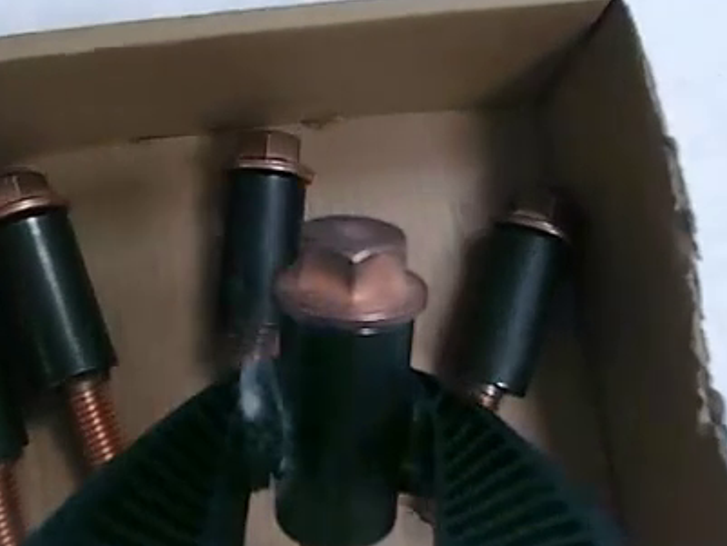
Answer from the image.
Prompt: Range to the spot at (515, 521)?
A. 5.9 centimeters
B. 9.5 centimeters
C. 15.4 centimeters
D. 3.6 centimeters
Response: B. 9.5 centimeters

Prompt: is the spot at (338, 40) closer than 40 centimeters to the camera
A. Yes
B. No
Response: A. Yes

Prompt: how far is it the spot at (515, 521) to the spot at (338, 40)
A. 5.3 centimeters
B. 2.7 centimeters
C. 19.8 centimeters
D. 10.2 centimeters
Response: D. 10.2 centimeters

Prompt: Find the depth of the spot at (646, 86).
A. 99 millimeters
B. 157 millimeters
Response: B. 157 millimeters

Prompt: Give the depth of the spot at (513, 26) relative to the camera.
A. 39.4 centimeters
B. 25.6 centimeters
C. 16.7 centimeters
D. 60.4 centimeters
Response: C. 16.7 centimeters

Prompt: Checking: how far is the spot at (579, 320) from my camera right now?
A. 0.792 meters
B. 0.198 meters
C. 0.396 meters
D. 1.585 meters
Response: B. 0.198 meters

